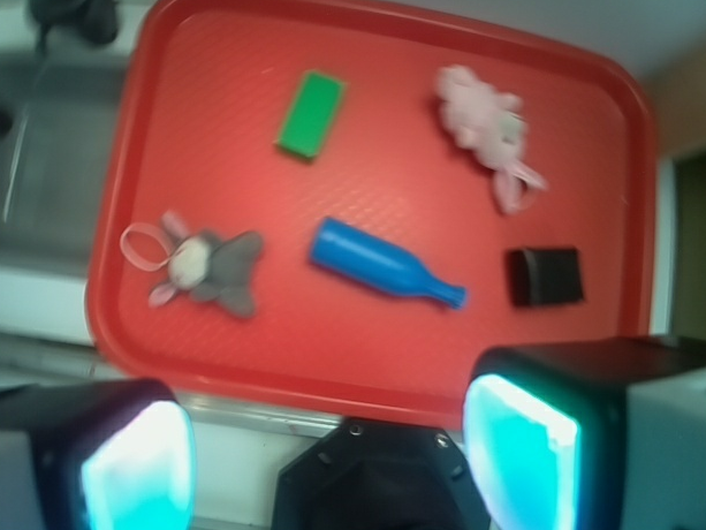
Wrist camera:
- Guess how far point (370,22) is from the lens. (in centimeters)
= 27.5
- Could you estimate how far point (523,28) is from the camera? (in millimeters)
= 287
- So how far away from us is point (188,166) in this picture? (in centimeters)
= 25.8
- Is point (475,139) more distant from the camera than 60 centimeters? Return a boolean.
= False
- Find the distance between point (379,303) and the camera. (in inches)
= 10.5
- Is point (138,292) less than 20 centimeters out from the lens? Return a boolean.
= False
